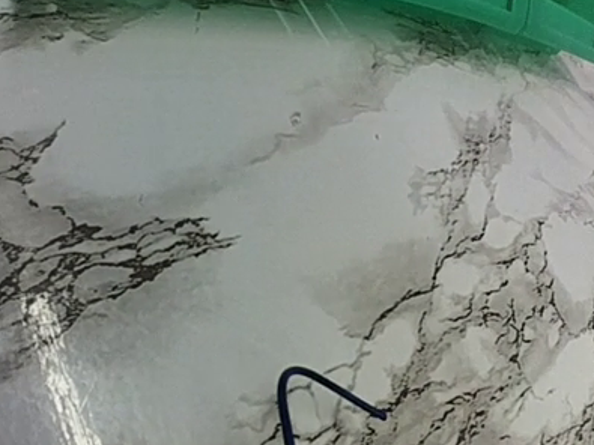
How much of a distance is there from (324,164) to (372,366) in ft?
0.219

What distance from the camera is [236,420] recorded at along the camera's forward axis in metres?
0.111

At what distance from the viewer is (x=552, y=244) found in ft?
0.683

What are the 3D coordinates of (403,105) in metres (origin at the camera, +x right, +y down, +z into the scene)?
(0.044, -0.049, 0.205)

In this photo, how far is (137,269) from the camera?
119 mm

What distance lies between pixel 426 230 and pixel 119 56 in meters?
0.118

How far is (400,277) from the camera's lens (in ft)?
0.512

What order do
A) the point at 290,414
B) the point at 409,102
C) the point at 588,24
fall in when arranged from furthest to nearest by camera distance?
1. the point at 588,24
2. the point at 409,102
3. the point at 290,414

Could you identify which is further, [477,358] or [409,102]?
[409,102]

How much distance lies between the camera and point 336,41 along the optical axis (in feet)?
0.681

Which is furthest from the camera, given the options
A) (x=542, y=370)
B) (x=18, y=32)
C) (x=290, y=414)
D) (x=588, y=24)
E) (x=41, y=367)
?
(x=588, y=24)

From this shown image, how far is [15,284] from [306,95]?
0.387 ft

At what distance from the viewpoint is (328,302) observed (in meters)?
0.139

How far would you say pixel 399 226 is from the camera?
0.167 metres

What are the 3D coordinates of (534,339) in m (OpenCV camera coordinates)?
(0.089, 0.042, 0.171)

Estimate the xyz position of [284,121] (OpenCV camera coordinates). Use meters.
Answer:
(-0.004, -0.034, 0.169)

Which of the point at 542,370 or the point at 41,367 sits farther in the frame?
the point at 542,370

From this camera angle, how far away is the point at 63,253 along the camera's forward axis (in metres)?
0.113

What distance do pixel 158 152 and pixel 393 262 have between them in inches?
3.10

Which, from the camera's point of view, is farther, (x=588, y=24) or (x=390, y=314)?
(x=588, y=24)

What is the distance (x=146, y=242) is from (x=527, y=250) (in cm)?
15.1

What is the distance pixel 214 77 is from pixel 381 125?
66mm

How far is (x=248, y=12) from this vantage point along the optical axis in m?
0.191
